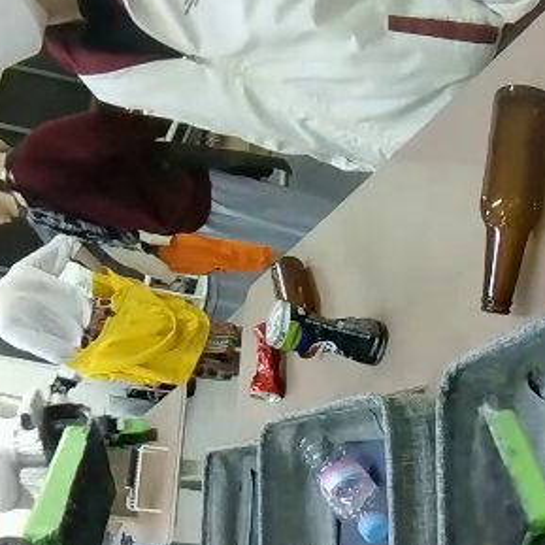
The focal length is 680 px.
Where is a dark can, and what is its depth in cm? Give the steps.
Location: (298, 330)
Opposite edges: (266, 323), (385, 346)
Size in the image = √((385 - 266)² + (346 - 323)²) = 121 px
True size ≈ 13.9 cm
Depth = focal length · true size / size in the image = 680 · 13.9 / 121 = 78.1 cm
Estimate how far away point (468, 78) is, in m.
0.80
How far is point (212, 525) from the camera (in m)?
1.07
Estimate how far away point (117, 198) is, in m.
2.10
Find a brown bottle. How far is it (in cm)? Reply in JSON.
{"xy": [521, 123], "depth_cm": 54.6}
